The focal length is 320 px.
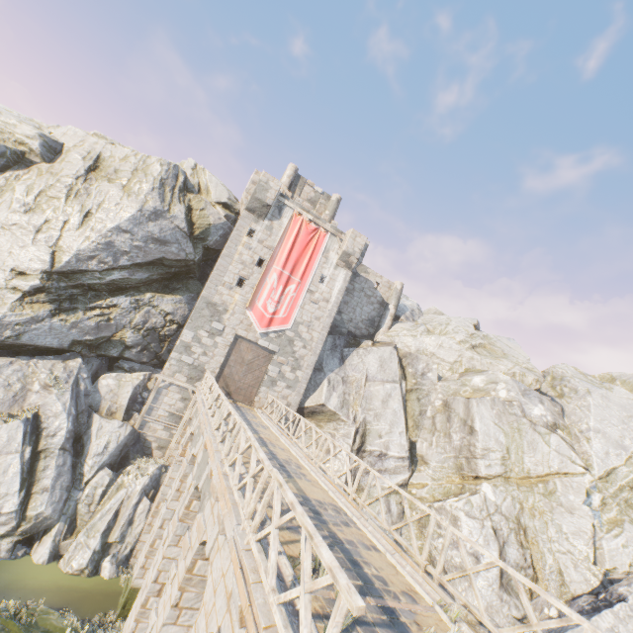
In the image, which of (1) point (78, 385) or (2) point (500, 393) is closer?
(1) point (78, 385)

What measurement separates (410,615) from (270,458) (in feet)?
21.4

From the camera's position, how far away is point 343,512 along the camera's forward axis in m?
8.68

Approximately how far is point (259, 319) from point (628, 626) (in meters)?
21.4

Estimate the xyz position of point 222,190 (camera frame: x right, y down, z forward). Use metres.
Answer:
(-7.33, -9.78, 24.55)

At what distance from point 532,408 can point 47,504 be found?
27244mm

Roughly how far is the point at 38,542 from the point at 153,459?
5.43m

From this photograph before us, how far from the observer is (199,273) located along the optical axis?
22547 millimetres

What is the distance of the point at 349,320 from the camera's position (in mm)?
27516

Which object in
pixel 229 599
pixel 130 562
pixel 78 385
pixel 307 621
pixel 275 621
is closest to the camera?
pixel 307 621

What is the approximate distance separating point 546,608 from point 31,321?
92.5ft

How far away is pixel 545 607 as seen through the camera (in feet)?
47.5

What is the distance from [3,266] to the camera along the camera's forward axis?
1608 centimetres

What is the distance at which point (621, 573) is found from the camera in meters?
14.4

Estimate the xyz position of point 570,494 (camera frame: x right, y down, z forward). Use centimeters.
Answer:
(1369, 958, 1708)

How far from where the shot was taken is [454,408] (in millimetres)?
22781

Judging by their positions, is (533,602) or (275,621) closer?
(275,621)

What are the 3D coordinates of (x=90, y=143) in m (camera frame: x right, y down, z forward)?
(-15.25, -11.65, 21.36)

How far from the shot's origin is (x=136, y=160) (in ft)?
67.7

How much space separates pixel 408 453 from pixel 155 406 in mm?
16554

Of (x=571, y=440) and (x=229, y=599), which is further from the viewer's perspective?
(x=571, y=440)

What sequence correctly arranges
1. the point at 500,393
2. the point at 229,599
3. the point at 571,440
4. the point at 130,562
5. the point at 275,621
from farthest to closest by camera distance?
the point at 500,393, the point at 571,440, the point at 130,562, the point at 229,599, the point at 275,621

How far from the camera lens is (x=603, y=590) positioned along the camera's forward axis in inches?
554
